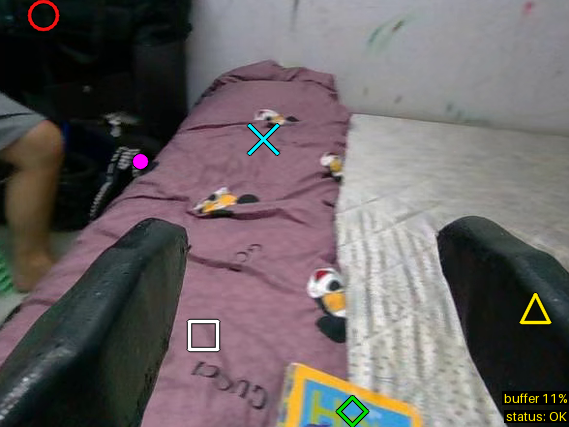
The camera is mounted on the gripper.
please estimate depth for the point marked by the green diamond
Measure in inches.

17.4 inches

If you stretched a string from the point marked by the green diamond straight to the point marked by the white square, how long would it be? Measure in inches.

7.6 inches

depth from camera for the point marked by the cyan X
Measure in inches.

41.3 inches

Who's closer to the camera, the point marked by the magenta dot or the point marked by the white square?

the point marked by the white square

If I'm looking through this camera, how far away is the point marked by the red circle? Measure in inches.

39.5 inches

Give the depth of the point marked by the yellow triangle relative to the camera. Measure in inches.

2.6 inches

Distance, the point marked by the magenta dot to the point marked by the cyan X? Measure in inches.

15.4 inches

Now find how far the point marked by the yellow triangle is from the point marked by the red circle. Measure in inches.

49.6 inches

